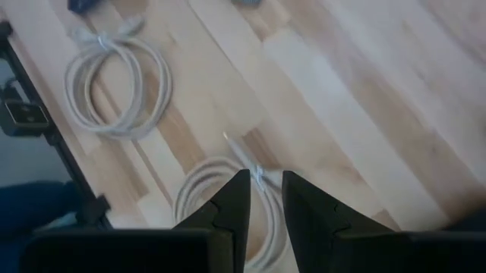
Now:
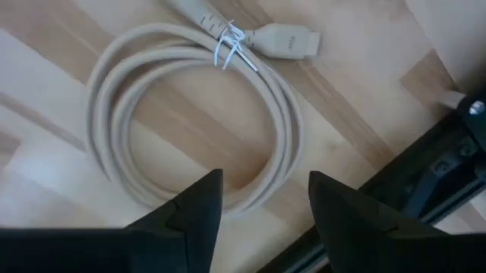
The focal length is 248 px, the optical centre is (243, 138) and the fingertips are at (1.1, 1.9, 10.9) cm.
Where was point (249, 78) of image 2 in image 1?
[262, 199]
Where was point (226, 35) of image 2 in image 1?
[254, 172]
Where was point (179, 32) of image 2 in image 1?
[231, 164]
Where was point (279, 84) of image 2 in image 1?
[276, 201]
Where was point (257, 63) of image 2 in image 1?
[265, 187]
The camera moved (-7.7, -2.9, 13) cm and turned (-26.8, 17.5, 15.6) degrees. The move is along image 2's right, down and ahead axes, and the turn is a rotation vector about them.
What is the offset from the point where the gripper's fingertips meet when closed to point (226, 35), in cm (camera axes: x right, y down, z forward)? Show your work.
Match in image 1: (254, 172)
Lens distortion: small
Corrected for the turn = (254, 172) rotated by (26.8, -17.5, -15.6) degrees = (167, 59)
Parallax in x = 167 − 226 = -59 px
Pixels from centre = 167 − 243 = -76 px
Depth = (focal length × move right − pixels from centre × move ahead) ÷ parallax = (248 × (-7.7) − (-76) × 13) ÷ (-59) = (-1909.6 − (-988)) ÷ (-59) = -921.6 ÷ (-59) = 15.6 cm
Right of the camera = (x − centre x) × depth ÷ focal length = (226 − 243) × 15.6 ÷ 248 = -1.1 cm
Down from the camera = (y − centre y) × depth ÷ focal length = (35 − 138) × 15.6 ÷ 248 = -6.5 cm
From the fingertips = (right, down, depth) − fingertips = (-1.1, -6.5, 15.6) − (1.1, 1.9, 10.9) = (-2.2, -8.4, 4.7) cm
If I closed now, would that point be between the fingertips? no
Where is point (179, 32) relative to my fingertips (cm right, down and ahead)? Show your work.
Match in image 1: (231, 164)
Lens distortion: small
Corrected for the turn = (231, 164) rotated by (26.8, -17.5, -15.6) degrees = (139, 56)
Parallax in x = 139 − 179 = -40 px
Pixels from centre = 139 − 243 = -104 px
Depth = (focal length × move right − pixels from centre × move ahead) ÷ parallax = (248 × (-7.7) − (-104) × 13) ÷ (-40) = (-1909.6 − (-1352)) ÷ (-40) = -557.6 ÷ (-40) = 13.9 cm
Right of the camera = (x − centre x) × depth ÷ focal length = (179 − 243) × 13.9 ÷ 248 = -3.6 cm
Down from the camera = (y − centre y) × depth ÷ focal length = (32 − 138) × 13.9 ÷ 248 = -5.9 cm
From the fingertips = (right, down, depth) − fingertips = (-3.6, -5.9, 13.9) − (1.1, 1.9, 10.9) = (-4.7, -7.8, 3.0) cm
If I closed now, would that point be between the fingertips? no
